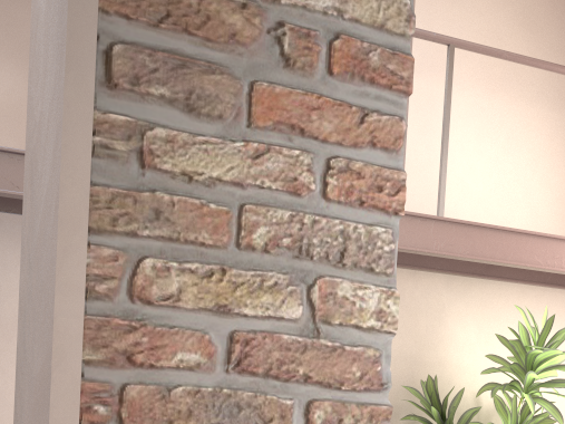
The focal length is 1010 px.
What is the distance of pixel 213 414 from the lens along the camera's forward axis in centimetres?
128

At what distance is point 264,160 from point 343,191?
0.11m

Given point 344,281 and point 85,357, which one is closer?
point 85,357

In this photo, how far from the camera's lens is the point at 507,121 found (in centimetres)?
681

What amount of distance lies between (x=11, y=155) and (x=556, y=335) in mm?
3033

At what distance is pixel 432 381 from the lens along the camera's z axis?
5.83 meters

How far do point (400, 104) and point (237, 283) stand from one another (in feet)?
1.12

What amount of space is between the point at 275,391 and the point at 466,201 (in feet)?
17.9

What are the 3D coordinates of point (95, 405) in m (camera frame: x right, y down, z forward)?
(-0.23, 0.23, 1.23)

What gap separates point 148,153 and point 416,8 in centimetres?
559

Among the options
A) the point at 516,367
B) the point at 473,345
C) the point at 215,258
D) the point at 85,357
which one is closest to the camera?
the point at 85,357

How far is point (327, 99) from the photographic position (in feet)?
4.56

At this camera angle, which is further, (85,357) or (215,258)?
(215,258)

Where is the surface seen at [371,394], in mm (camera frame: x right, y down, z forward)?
(118, 243, 1362)

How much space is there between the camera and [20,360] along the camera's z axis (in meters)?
1.52

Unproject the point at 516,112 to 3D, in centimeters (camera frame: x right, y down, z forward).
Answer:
(154, -65, 684)

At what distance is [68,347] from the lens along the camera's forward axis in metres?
1.23

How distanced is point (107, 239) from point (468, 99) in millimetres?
5678

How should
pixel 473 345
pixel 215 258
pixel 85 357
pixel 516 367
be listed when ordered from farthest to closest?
pixel 473 345 → pixel 516 367 → pixel 215 258 → pixel 85 357

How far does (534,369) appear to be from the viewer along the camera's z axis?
19.1 ft

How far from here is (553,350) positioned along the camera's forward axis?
5.65 metres

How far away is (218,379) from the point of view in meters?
1.29
